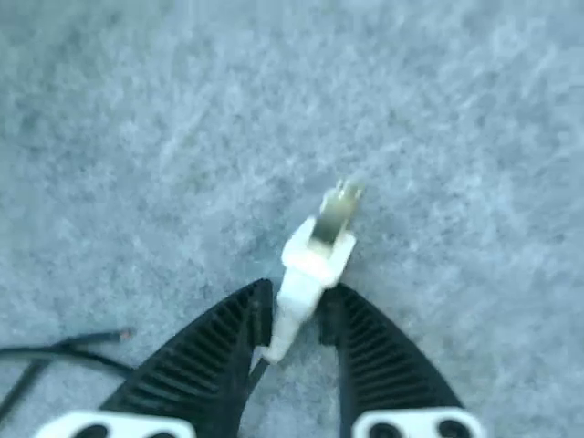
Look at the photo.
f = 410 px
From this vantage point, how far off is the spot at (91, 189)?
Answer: Estimated at 126 mm.
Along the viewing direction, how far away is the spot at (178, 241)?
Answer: That's 127 mm.
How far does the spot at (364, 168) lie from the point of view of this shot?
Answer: Roughly 109 mm.
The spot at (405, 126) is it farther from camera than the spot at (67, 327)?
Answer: no
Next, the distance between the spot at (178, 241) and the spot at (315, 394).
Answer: 68 mm
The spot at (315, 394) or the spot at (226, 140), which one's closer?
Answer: the spot at (226, 140)
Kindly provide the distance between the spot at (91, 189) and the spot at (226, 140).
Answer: ~47 mm
